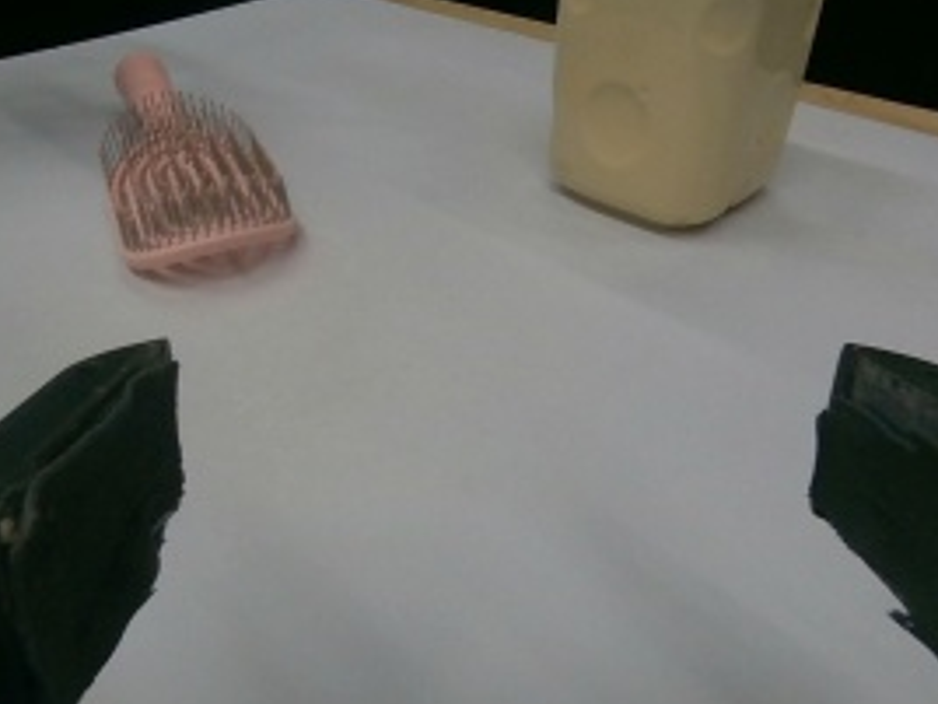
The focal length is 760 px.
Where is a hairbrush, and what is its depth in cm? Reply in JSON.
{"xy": [190, 183], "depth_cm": 32.0}
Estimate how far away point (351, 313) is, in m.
0.275
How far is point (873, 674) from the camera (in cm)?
16.1
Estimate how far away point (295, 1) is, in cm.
63.7
